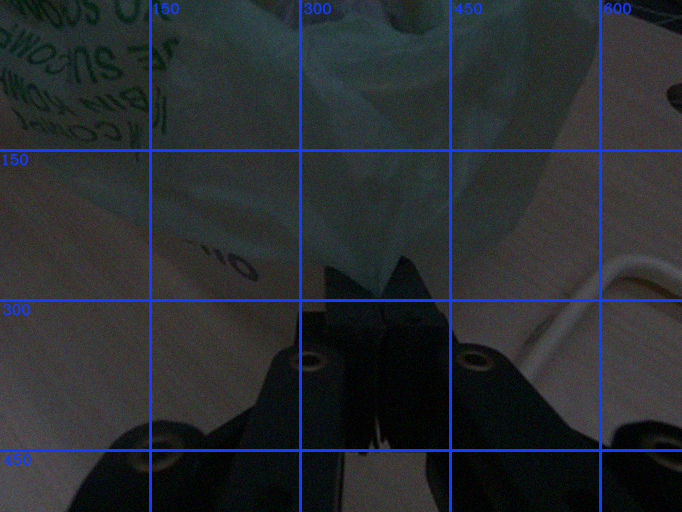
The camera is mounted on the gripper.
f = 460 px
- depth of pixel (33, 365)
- 19.6 cm
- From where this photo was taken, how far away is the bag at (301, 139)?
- 9.5 cm
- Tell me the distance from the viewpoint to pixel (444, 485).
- 7.3 cm
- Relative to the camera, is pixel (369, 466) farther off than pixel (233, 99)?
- Yes
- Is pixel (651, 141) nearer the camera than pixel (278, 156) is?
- No
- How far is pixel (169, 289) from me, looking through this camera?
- 22.2 cm
